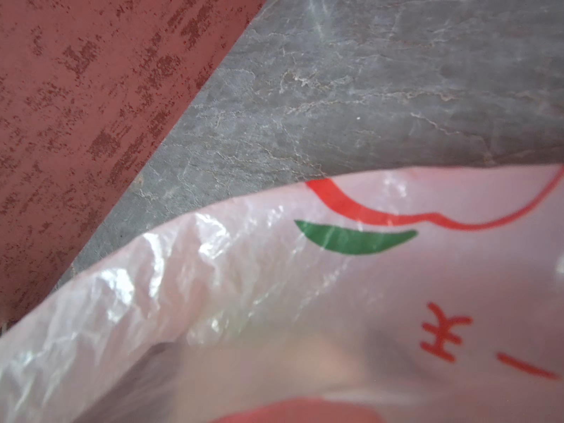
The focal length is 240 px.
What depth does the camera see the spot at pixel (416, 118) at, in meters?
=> 0.18 meters
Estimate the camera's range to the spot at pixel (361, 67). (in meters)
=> 0.22 meters
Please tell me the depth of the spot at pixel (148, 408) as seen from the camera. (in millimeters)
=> 65 millimeters
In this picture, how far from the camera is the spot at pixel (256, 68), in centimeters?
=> 29 centimeters
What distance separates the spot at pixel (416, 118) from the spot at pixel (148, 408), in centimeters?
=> 21 centimeters
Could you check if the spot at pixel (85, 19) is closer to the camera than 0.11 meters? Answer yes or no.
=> No
